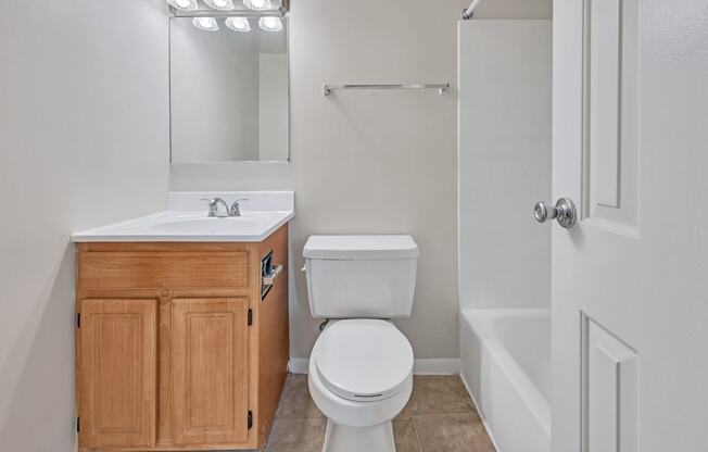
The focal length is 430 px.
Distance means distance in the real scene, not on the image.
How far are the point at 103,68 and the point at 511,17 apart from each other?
71.8 inches

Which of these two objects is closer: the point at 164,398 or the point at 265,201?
the point at 164,398

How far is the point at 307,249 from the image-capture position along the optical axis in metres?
1.83

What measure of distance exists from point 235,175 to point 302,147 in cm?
37

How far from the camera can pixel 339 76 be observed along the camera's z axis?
2137mm

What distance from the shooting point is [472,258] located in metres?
2.16

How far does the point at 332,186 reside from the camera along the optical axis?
7.08 ft

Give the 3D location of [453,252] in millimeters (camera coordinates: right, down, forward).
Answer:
(503, 135, 2182)

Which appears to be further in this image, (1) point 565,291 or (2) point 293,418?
(2) point 293,418

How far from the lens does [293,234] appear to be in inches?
85.5

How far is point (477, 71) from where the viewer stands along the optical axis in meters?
2.11

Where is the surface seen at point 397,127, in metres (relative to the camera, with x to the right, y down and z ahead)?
(0.22, -0.49, 2.14)

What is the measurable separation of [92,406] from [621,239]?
5.20ft

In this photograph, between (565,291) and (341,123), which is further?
(341,123)

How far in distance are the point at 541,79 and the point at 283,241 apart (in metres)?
1.47

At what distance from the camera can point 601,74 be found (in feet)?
2.23

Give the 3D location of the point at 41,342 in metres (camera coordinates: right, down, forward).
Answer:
(-0.93, 0.35, 1.28)

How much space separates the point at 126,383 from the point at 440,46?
77.2 inches

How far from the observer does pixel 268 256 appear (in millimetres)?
1664

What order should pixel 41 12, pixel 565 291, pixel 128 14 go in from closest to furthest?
pixel 565 291
pixel 41 12
pixel 128 14

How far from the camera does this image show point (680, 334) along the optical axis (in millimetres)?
492

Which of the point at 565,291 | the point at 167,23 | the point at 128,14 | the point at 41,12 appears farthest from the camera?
the point at 167,23

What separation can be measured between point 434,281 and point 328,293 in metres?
0.63
